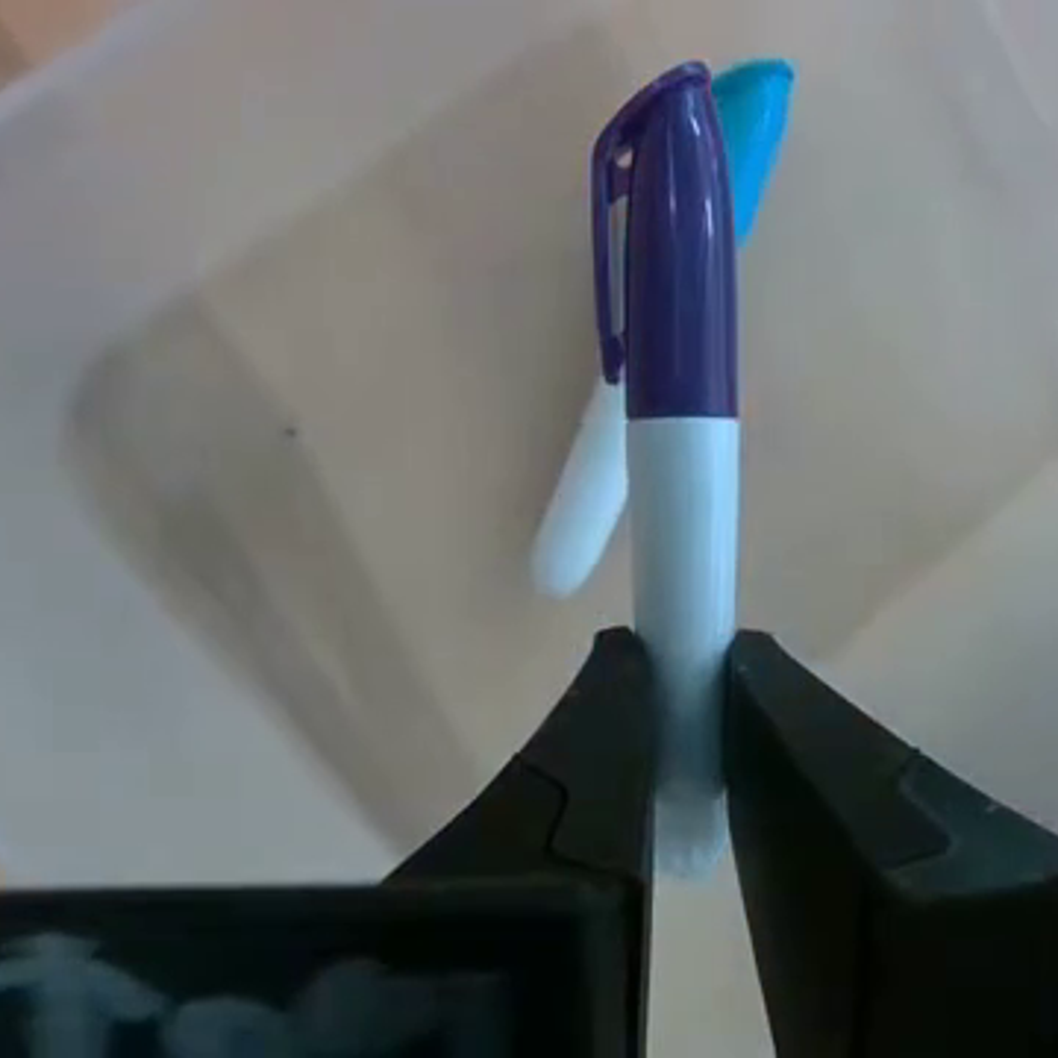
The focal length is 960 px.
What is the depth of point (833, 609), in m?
0.169
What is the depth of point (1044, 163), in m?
0.170
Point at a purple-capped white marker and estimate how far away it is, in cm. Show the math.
Location: (659, 163)
Edges: (631, 471), (740, 467)
Span in the image = sqrt((740 - 631)**2 + (471 - 467)**2) = 109 px
Actual span ~ 1.2 cm
Depth = focal length * actual span / span in the image = 960 * 1.2 / 109 = 10.6 cm
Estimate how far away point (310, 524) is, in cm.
14.7
